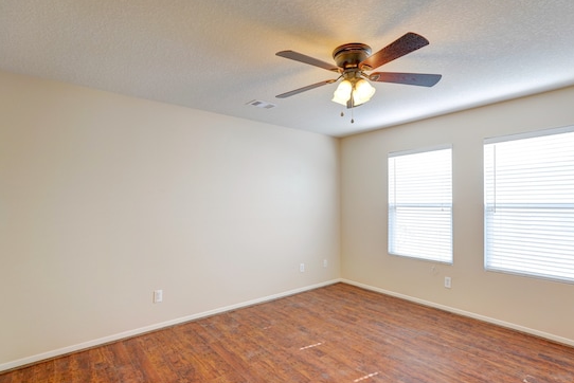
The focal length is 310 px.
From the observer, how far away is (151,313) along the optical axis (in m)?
3.39

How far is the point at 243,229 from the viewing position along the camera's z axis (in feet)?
13.5

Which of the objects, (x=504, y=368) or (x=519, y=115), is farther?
(x=519, y=115)

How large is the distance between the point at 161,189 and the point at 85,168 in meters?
0.72

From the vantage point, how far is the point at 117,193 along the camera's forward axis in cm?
322

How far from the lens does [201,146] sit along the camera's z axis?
3807 millimetres

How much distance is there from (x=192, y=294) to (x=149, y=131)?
1922 mm

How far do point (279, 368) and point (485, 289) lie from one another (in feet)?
8.28

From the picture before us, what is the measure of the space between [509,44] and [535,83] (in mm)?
999

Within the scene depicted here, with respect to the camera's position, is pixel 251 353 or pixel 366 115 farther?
pixel 366 115

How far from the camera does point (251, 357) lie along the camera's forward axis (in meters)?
2.76

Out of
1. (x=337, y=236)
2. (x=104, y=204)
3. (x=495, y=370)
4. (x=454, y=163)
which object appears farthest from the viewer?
(x=337, y=236)

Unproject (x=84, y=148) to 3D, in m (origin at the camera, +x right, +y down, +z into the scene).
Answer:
(-1.94, -0.41, 3.06)

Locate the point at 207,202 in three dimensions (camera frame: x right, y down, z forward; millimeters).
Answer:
(-974, 139, 3832)

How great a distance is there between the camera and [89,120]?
3095mm

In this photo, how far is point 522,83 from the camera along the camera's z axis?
9.11 feet

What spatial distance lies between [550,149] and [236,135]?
11.4 feet

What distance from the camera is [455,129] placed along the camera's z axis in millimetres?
3732

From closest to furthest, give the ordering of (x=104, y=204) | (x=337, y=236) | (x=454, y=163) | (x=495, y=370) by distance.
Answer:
(x=495, y=370)
(x=104, y=204)
(x=454, y=163)
(x=337, y=236)

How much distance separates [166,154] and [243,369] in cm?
236

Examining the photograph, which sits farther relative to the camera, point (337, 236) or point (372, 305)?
point (337, 236)

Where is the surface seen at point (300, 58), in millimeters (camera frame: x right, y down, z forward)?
(80, -771, 1808)

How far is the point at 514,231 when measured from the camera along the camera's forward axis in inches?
126
